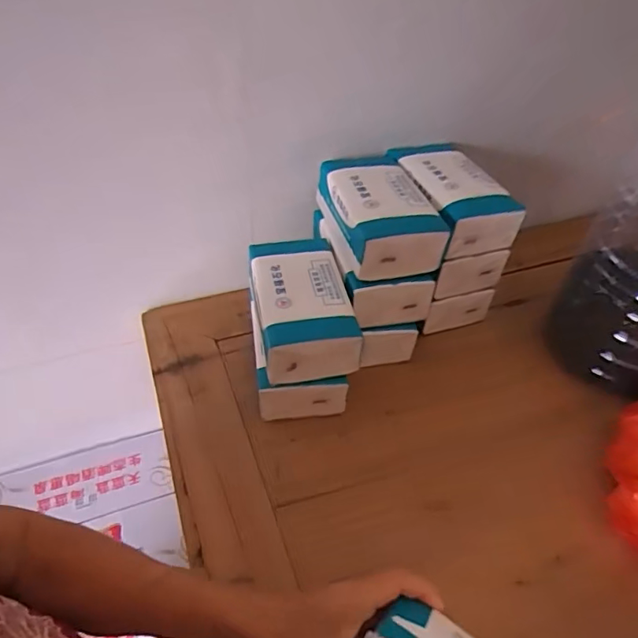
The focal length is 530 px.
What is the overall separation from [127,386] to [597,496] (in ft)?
1.918

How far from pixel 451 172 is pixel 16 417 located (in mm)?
652

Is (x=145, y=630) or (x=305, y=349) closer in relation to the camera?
(x=145, y=630)

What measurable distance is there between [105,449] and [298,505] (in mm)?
439

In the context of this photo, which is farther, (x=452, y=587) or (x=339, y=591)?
(x=452, y=587)

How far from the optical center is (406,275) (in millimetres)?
539

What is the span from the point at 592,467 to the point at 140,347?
547 mm

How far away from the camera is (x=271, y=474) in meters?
0.503

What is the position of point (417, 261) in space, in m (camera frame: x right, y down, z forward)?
(0.098, -0.057, 0.529)

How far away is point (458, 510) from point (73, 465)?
585 millimetres

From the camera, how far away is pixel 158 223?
60.1cm

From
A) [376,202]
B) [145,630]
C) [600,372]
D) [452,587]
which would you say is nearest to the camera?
[145,630]

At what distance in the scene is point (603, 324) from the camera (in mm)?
578

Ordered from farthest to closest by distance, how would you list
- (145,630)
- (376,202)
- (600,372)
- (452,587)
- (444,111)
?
(444,111) > (600,372) > (376,202) > (452,587) > (145,630)

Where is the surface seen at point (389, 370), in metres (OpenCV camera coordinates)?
(0.080, 0.058, 0.601)

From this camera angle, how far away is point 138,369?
72.1cm

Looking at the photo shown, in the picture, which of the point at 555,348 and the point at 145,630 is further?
the point at 555,348

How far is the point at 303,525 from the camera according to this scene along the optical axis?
472mm

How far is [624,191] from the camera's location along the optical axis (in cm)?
60.1

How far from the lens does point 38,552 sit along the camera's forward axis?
36.6 centimetres

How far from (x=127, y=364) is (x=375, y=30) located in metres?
0.512

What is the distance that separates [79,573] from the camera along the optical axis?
0.365 meters

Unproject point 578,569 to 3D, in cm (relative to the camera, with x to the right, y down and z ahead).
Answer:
(22.0, 21.2, 45.7)
